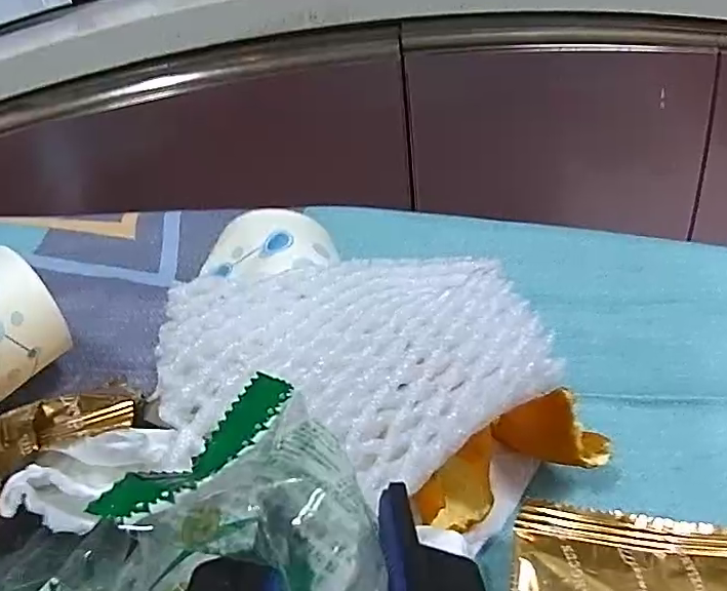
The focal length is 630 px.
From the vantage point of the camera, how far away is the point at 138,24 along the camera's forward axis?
0.485m

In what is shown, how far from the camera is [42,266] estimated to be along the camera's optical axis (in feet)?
1.084

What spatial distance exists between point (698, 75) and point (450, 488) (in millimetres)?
577

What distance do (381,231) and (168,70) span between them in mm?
326

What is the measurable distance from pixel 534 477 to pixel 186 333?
0.397 ft

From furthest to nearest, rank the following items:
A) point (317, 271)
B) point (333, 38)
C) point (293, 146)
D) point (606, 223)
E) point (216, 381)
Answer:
point (606, 223), point (293, 146), point (333, 38), point (317, 271), point (216, 381)

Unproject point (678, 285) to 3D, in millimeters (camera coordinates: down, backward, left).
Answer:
(-7, -257, -141)

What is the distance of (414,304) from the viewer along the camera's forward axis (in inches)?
6.91

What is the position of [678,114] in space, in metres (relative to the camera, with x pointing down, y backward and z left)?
(-0.196, -0.587, -0.332)

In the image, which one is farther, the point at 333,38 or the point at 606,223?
the point at 606,223

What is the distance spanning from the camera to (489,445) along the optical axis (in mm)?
192

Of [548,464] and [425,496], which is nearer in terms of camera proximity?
[425,496]

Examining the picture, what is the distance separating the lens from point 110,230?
0.347m

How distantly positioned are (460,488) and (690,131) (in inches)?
22.86

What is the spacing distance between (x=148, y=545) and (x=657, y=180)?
2.189ft

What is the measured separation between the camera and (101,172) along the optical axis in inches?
22.15

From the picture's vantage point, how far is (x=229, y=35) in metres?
0.502

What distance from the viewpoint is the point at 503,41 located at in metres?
0.533

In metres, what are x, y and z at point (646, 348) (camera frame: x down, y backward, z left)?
(0.019, -0.235, -0.114)

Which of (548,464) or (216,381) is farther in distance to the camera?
(548,464)

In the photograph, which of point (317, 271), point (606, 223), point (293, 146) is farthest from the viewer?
point (606, 223)

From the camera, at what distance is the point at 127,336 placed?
27.4 centimetres
